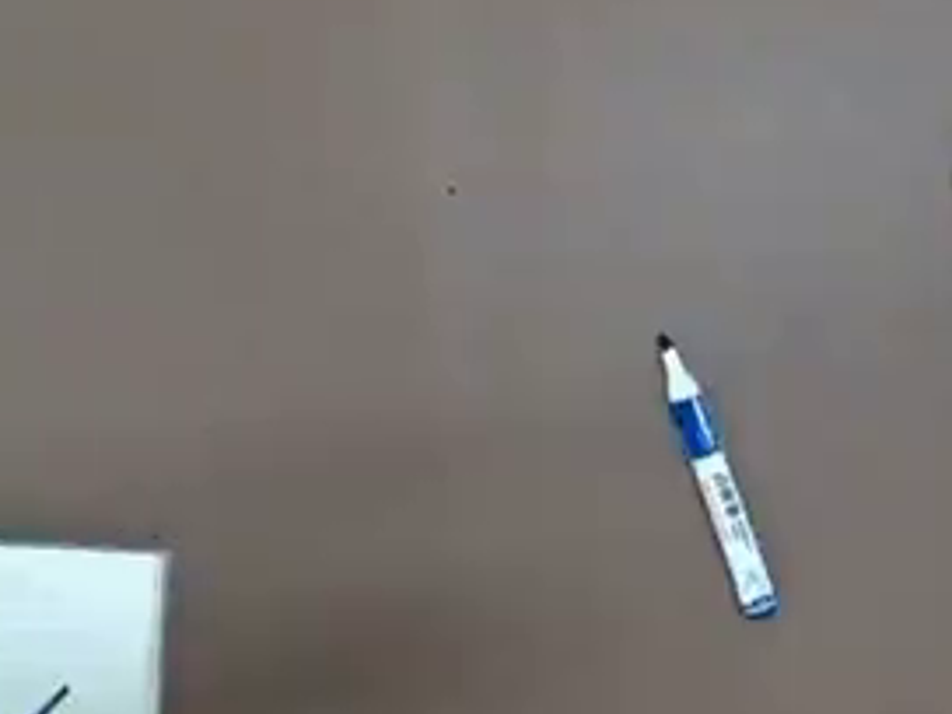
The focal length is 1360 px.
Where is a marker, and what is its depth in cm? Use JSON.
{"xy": [694, 425], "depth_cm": 61.4}
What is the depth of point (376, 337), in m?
0.614
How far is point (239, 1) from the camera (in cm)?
60.3
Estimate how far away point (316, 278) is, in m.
0.611
